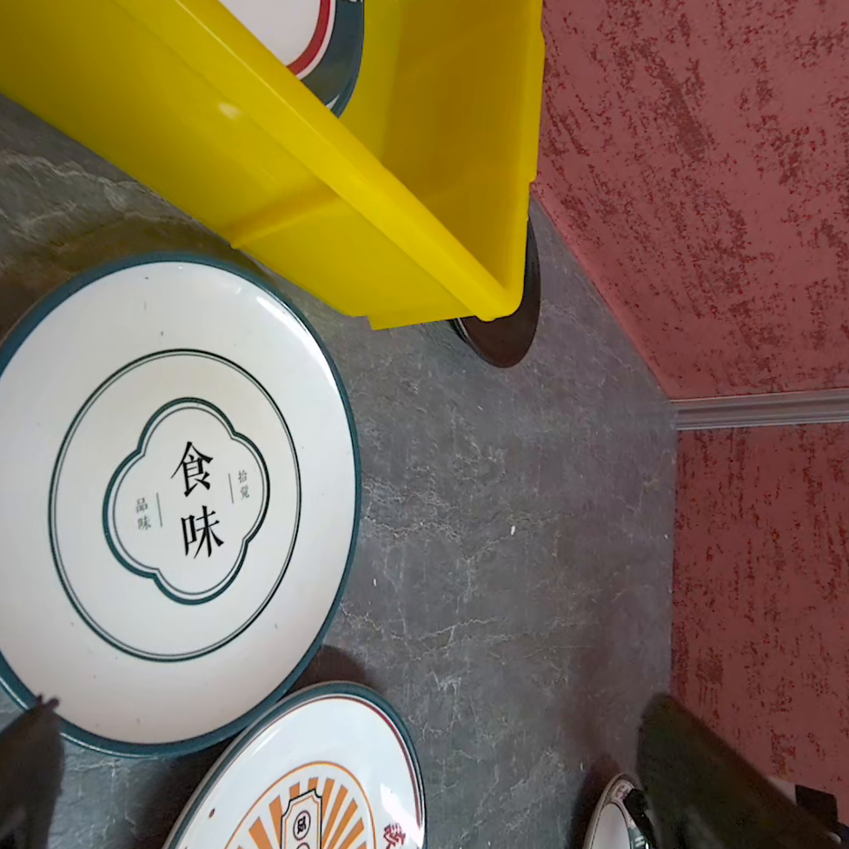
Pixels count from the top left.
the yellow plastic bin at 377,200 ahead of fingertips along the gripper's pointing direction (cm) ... 15.1
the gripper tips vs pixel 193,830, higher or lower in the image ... higher
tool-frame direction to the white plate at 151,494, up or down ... down
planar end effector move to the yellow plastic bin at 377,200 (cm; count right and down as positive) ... (1.2, -5.3)
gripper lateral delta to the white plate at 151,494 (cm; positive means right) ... -7.6
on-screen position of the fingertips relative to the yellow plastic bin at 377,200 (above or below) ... below
